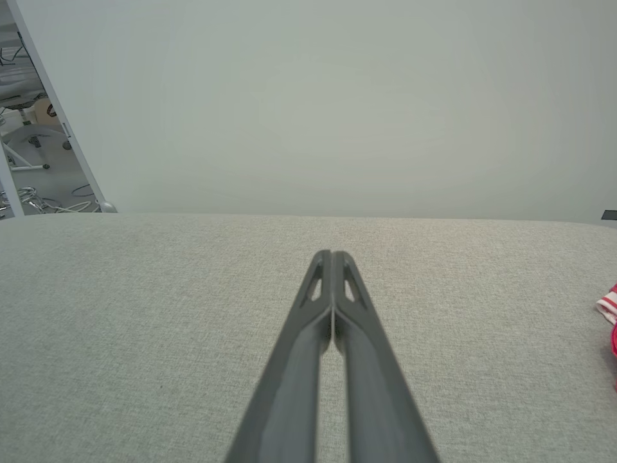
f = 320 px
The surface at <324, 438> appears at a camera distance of 20 centimetres.
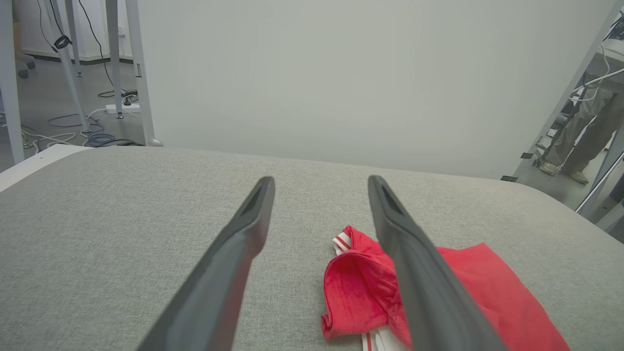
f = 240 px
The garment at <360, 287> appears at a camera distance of 22 centimetres.
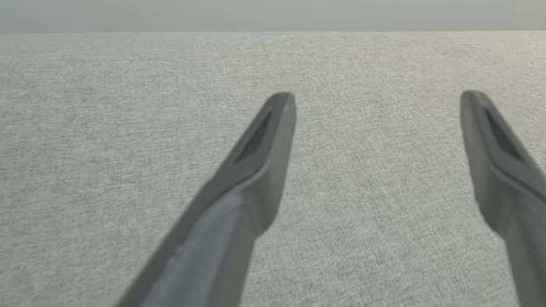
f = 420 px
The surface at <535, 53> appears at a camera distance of 39 centimetres.
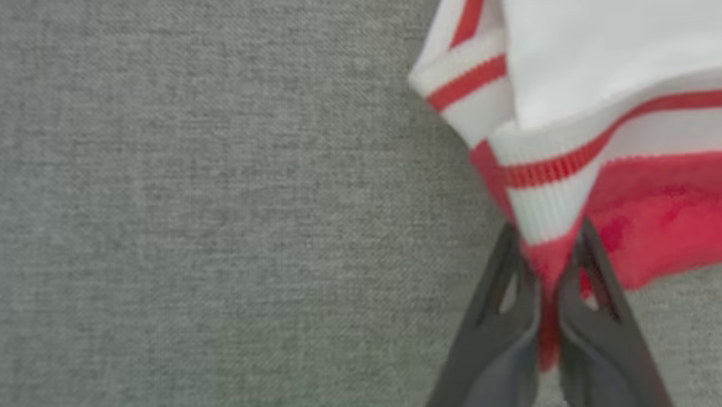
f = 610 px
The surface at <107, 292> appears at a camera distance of 14 centimetres.
